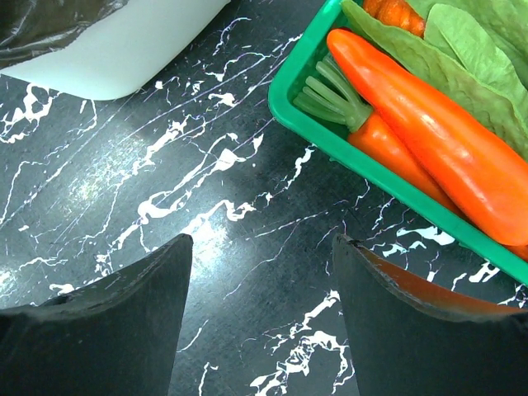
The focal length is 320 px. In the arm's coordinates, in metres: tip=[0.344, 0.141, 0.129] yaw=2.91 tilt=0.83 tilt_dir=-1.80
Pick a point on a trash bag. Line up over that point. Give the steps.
Trash bag: at (37, 28)
Where the gripper would land: (265, 219)
Offset right in the picture ≈ -0.080 m
Offset up in the picture ≈ 0.084 m
Picture right, in the arm's axes = (cos(yaw), sin(yaw)) = (cos(2.91), sin(2.91)) = (-0.973, 0.230)
Picture up, in the arm's axes = (-sin(yaw), cos(yaw)) = (-0.230, -0.973)
Move = offset right · picture right + offset up · picture up = -0.080 · (-0.973, 0.230) + 0.084 · (-0.230, -0.973) = (0.059, -0.100) m
Goal = tip + move = (0.344, 0.141) + (0.059, -0.100) = (0.403, 0.041) m
Distance to move = √(0.059² + (-0.100)²) = 0.116 m
Lined up to begin with (within 0.02 m)? 0.116 ≥ 0.02, so no
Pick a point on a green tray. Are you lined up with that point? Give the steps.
Green tray: at (327, 136)
Where the gripper would land: (265, 219)
Offset right in the picture ≈ 0.039 m
Offset up in the picture ≈ 0.057 m
Picture right, in the arm's axes = (cos(yaw), sin(yaw)) = (cos(2.91), sin(2.91)) = (-0.973, 0.230)
Picture up, in the arm's axes = (-sin(yaw), cos(yaw)) = (-0.230, -0.973)
Move = offset right · picture right + offset up · picture up = 0.039 · (-0.973, 0.230) + 0.057 · (-0.230, -0.973) = (-0.051, -0.046) m
Goal = tip + move = (0.344, 0.141) + (-0.051, -0.046) = (0.293, 0.095) m
Distance to move = √((-0.051)² + (-0.046)²) = 0.069 m
Lined up (within 0.02 m)? 0.069 ≥ 0.02, so no
